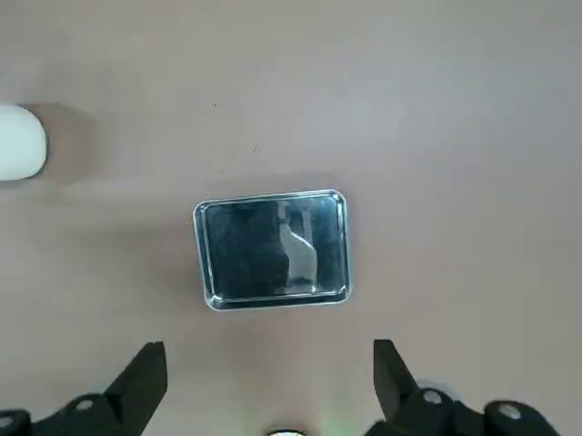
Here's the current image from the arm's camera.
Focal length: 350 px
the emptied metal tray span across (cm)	27
